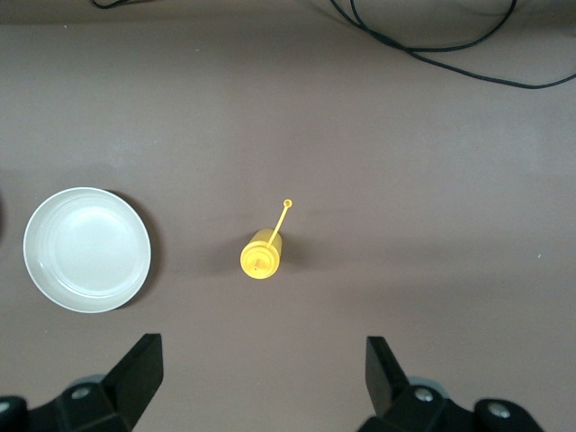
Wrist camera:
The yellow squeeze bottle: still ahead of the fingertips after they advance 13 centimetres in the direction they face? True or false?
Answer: True.
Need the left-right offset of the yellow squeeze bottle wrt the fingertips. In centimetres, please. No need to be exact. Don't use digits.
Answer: Left: two centimetres.
